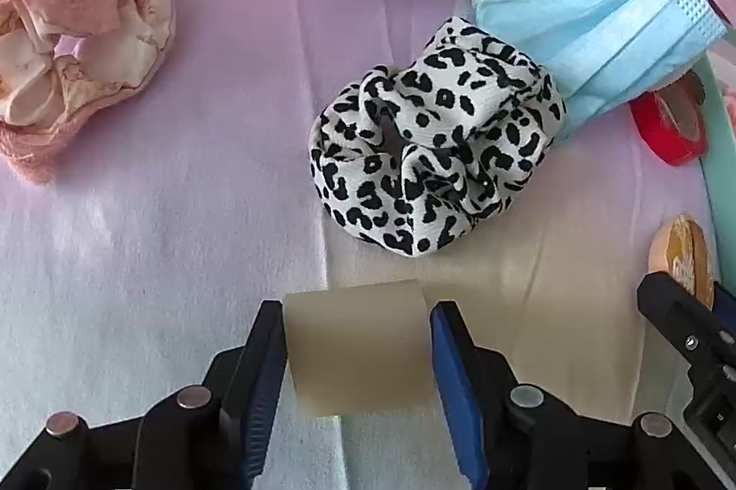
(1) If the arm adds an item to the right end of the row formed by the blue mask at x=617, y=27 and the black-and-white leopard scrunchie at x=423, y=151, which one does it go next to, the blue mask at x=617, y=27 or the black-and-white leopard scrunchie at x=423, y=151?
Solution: the blue mask
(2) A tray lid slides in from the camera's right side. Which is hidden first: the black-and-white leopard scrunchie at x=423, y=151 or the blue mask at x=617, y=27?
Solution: the blue mask
